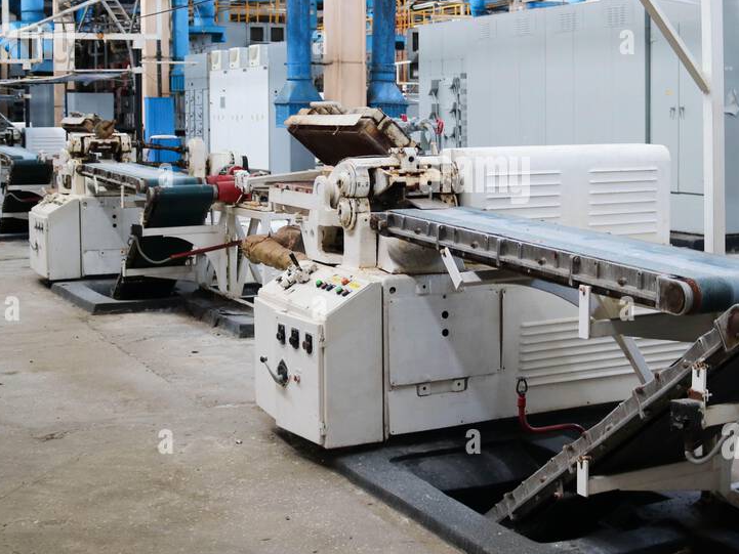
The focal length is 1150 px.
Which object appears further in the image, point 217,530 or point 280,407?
point 280,407

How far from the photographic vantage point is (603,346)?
4707mm

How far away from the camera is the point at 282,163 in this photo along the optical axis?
1376 cm

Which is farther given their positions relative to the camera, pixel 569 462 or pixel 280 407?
pixel 280 407

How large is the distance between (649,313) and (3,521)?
7.40 ft

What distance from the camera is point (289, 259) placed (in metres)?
6.06

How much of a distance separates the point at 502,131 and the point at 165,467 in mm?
8337

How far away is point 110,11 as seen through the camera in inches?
675

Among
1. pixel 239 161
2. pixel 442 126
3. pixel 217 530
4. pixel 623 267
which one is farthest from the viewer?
pixel 442 126

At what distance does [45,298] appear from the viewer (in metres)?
8.68

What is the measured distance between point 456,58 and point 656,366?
347 inches

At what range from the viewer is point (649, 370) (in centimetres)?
455

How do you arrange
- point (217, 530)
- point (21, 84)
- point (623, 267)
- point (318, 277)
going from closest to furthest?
point (623, 267) < point (217, 530) < point (318, 277) < point (21, 84)

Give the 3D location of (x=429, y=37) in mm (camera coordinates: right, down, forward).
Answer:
(725, -2886, 13662)

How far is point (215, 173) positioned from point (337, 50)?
89.1 inches

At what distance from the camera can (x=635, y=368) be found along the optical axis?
417 centimetres

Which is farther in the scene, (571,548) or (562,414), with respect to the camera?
(562,414)

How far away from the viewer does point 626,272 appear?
3.12m

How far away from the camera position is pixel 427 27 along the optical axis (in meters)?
13.7

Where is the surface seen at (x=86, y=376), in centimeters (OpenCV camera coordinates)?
(-148, 52, 621)

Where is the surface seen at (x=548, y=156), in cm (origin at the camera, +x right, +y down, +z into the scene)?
(73, -49, 458)

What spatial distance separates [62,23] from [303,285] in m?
13.2

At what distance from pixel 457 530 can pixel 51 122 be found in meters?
17.6
